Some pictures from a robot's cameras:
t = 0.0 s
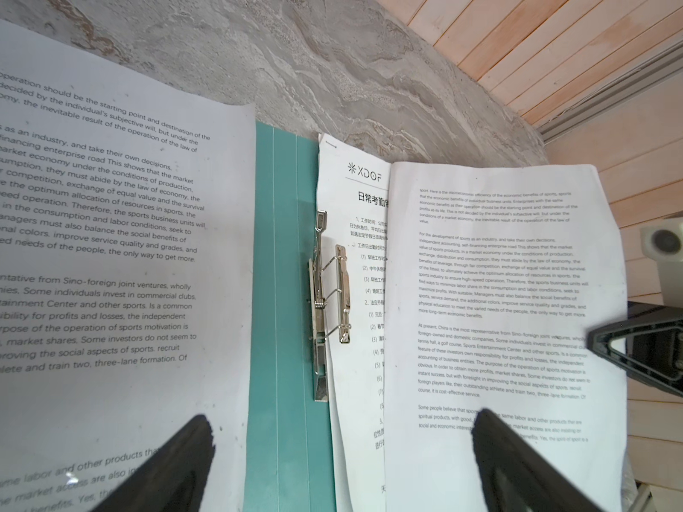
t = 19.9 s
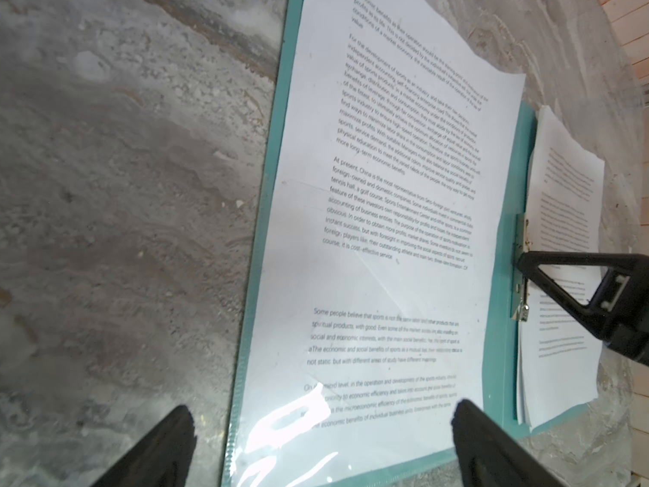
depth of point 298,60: 15.7 cm
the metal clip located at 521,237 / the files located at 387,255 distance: 17.6 cm
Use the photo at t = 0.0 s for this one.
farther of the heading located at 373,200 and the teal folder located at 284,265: the heading
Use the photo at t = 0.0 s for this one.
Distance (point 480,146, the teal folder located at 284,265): 41.2 cm
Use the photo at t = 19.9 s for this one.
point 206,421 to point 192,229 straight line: 8.0 cm
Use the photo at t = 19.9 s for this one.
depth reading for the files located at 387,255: 18.8 cm
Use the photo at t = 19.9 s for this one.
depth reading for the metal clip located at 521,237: 28.0 cm
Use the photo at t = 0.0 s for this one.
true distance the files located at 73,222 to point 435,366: 26.7 cm
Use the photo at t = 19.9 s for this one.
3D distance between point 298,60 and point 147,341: 14.7 cm
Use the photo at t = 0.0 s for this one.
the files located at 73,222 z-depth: 15.3 cm
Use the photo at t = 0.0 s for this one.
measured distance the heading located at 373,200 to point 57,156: 22.6 cm
